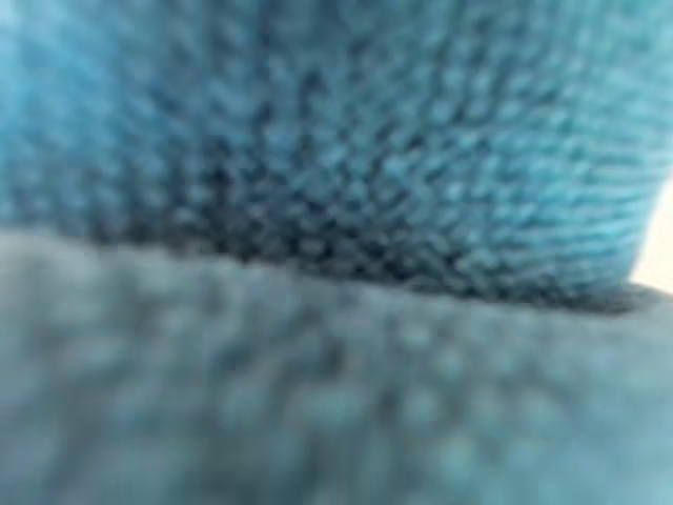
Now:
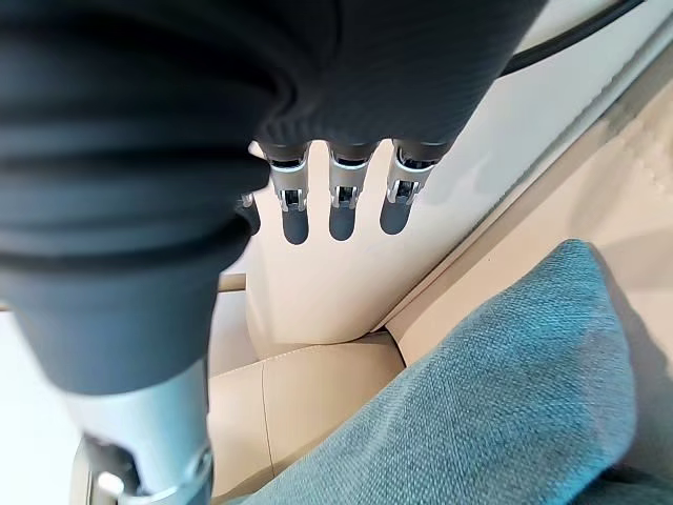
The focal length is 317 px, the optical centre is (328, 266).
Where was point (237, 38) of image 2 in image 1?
moved
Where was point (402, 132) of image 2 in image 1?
moved
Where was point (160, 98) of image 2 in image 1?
moved
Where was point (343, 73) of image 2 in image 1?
moved
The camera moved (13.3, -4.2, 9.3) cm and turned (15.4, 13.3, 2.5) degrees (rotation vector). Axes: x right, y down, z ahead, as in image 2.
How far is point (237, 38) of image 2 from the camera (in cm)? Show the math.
Same point in image 1: it moved, so can't triangulate
Estimated depth ≈ 3.8 cm
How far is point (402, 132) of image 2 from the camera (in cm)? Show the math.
Same point in image 1: it moved, so can't triangulate
Estimated depth ≈ 8.1 cm
